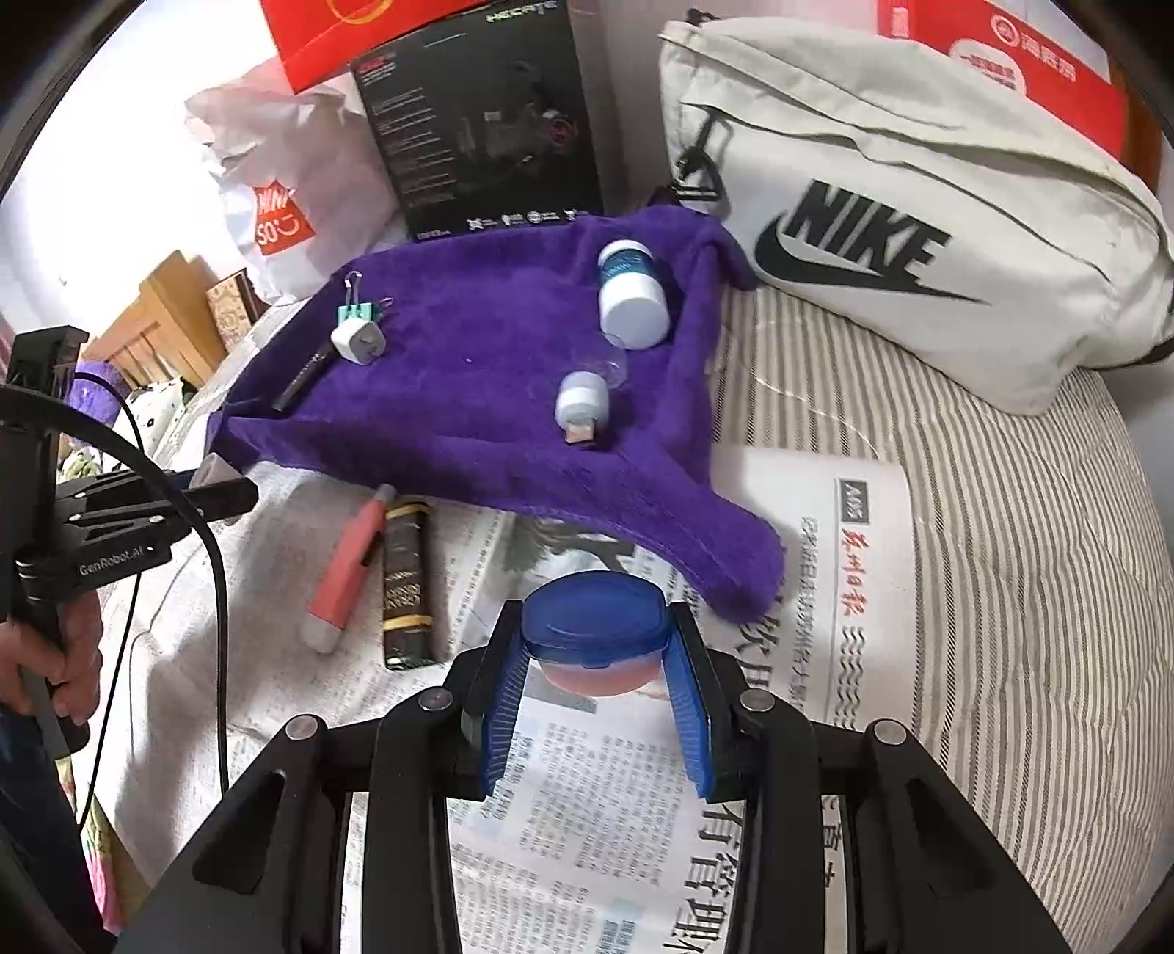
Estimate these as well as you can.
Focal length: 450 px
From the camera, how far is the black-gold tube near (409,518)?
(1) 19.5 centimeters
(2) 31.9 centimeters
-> (1) 19.5 centimeters
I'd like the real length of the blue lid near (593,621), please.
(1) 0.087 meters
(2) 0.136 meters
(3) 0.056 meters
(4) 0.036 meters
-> (4) 0.036 meters
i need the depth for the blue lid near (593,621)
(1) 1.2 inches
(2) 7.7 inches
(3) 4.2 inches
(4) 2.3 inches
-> (3) 4.2 inches
